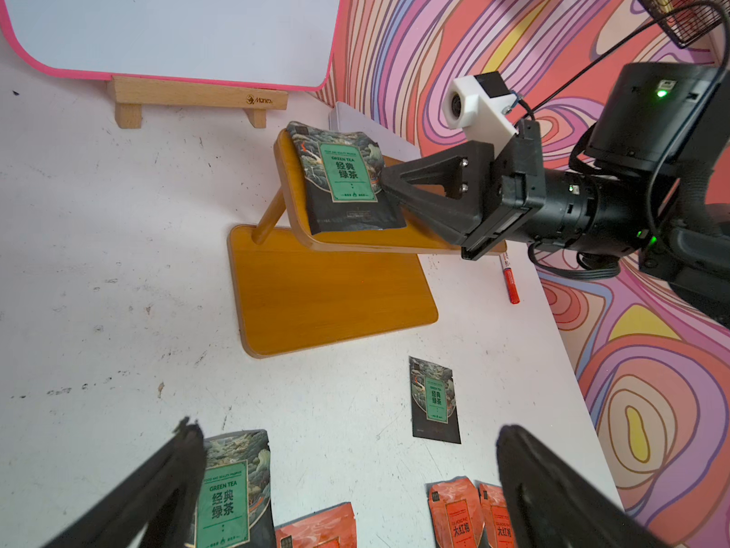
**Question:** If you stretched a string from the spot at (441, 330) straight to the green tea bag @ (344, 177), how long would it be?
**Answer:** 32.0 cm

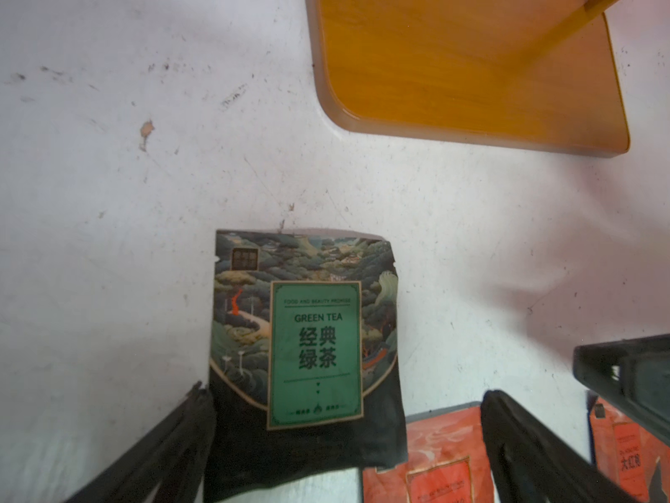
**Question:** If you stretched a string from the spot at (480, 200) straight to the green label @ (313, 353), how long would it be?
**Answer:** 12.8 cm

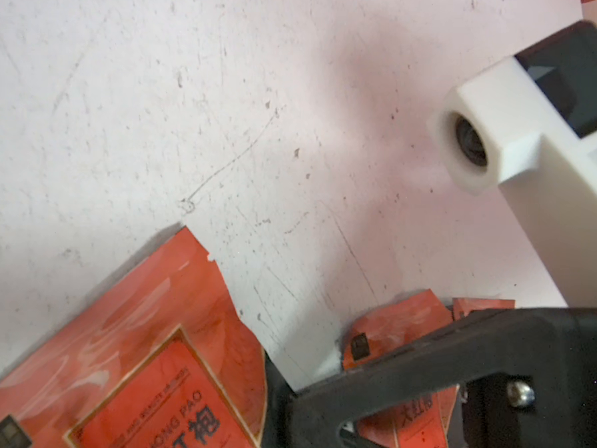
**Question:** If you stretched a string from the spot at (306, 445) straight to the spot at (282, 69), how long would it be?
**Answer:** 12.1 cm

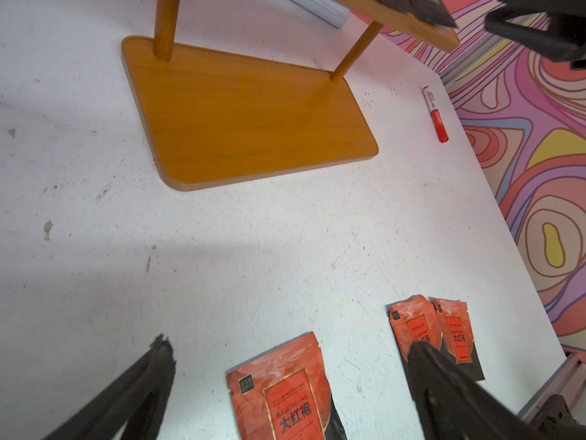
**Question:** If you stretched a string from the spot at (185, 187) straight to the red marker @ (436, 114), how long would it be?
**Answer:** 57.4 cm

